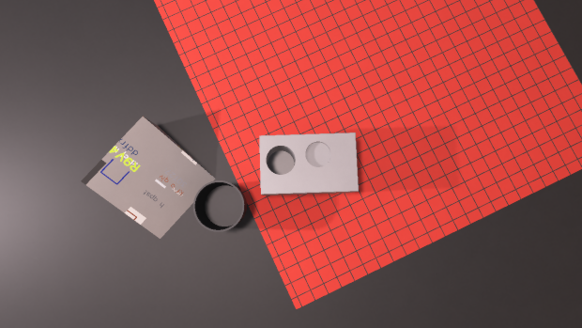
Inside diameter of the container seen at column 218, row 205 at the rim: 1.8 in
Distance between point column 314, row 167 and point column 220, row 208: 4.5 in
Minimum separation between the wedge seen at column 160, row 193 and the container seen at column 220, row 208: 0.2 in
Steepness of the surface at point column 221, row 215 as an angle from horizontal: 0°
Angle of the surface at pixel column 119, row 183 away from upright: 61°
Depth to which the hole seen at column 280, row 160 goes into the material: 1.6 in
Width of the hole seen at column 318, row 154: 1.0 in
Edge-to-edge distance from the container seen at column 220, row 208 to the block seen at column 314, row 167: 0.7 in
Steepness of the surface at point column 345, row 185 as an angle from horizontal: 0°
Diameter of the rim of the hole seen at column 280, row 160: 1.1 in
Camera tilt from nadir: 6°
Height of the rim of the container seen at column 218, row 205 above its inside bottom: 1.8 in
